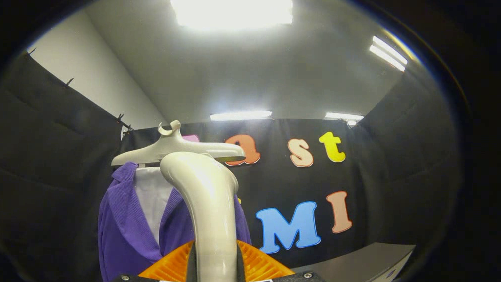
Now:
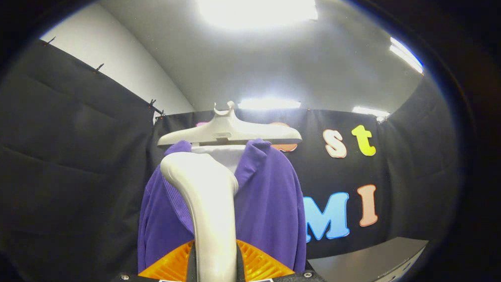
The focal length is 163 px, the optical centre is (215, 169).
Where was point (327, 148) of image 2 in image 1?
[292, 158]
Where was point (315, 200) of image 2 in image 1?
[281, 211]
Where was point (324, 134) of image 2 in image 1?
[289, 143]
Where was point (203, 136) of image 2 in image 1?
[148, 156]
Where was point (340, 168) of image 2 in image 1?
[306, 177]
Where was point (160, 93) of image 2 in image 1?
[130, 106]
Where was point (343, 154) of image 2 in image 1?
[310, 163]
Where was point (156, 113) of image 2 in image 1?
[124, 128]
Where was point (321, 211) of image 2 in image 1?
[288, 221]
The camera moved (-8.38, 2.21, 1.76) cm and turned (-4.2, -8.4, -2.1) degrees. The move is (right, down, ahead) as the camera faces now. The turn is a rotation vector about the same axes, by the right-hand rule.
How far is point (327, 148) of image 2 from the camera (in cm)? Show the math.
Same point in image 1: (292, 158)
Lens distortion: too large to triangulate
Depth by eye ≈ 86.0 cm
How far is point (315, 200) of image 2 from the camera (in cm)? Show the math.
Same point in image 1: (281, 211)
Lens distortion: too large to triangulate
Depth by eye ≈ 76.7 cm
